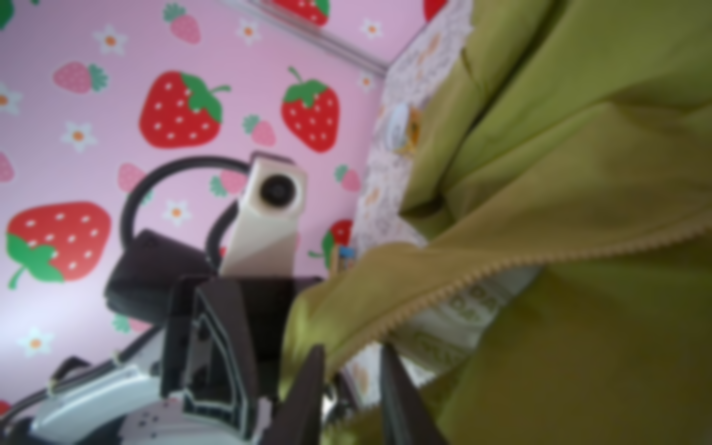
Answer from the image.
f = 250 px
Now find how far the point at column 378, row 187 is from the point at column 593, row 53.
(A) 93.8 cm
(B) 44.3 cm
B
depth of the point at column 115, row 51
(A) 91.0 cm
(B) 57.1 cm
B
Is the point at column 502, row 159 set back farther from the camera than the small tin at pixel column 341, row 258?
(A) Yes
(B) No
B
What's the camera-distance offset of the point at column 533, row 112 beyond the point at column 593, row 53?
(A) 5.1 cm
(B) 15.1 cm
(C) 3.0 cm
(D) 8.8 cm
C
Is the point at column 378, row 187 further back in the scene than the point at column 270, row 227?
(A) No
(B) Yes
B
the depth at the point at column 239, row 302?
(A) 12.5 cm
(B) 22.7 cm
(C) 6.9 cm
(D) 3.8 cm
A
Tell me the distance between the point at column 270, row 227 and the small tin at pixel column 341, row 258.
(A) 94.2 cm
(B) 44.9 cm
B
